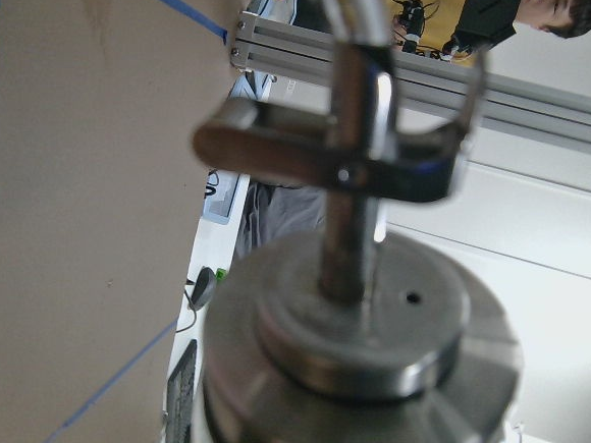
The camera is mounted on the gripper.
Work out whether the spot at pixel [210, 405] or the spot at pixel [142, 422] is the more distant one.
Answer: The spot at pixel [142, 422] is more distant.
Work out whether the spot at pixel [509, 88] or the spot at pixel [25, 240] is the more distant one.
Answer: The spot at pixel [509, 88] is more distant.
Work out whether the spot at pixel [245, 152] or the spot at pixel [119, 37] is the more distant one.
Answer: The spot at pixel [119, 37] is more distant.
